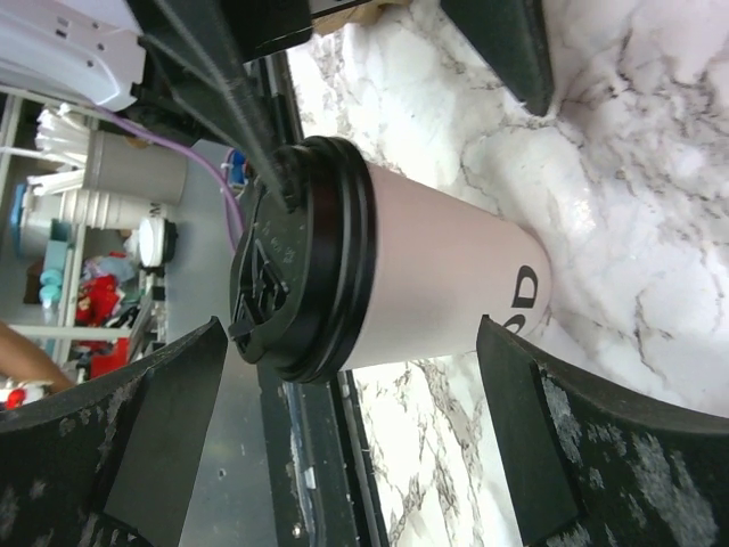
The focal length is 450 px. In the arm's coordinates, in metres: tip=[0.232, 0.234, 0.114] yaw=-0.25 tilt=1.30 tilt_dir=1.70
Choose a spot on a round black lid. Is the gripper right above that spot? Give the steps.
Round black lid: pixel (302, 274)
Spot straight below the gripper: (349, 334)
Error right in the image ≈ 0.006 m (measured in the arm's xy plane; from this camera angle, the point appears left of the landing spot)
Error up in the image ≈ 0.016 m
Image right, in the arm's axes = (cos(yaw), sin(yaw)) = (cos(-0.25), sin(-0.25)) = (0.969, -0.247)
Image up, in the arm's axes = (-sin(yaw), cos(yaw)) = (0.247, 0.969)
Move = error right × image right + error up × image up = 0.006 × (0.969, -0.247) + 0.016 × (0.247, 0.969) = (0.010, 0.014) m
Target = tip + move = (0.232, 0.234) + (0.010, 0.014) = (0.242, 0.248) m
Distance to move = √(0.010² + 0.014²) = 0.017 m
Lined up (within 0.02 m)? 0.017 < 0.02, so yes
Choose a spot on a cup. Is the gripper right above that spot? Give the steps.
Cup: pixel (385, 270)
Spot straight below the gripper: (349, 334)
Error right in the image ≈ 0.022 m
Error up in the image ≈ 0.017 m
Image right, in the arm's axes = (cos(yaw), sin(yaw)) = (cos(-0.25), sin(-0.25)) = (0.969, -0.247)
Image up, in the arm's axes = (-sin(yaw), cos(yaw)) = (0.247, 0.969)
Move = error right × image right + error up × image up = 0.022 × (0.969, -0.247) + 0.017 × (0.247, 0.969) = (0.026, 0.011) m
Target = tip + move = (0.232, 0.234) + (0.026, 0.011) = (0.258, 0.245) m
Distance to move = √(0.026² + 0.011²) = 0.028 m
Lined up (within 0.02 m)? 0.028 ≥ 0.02, so no
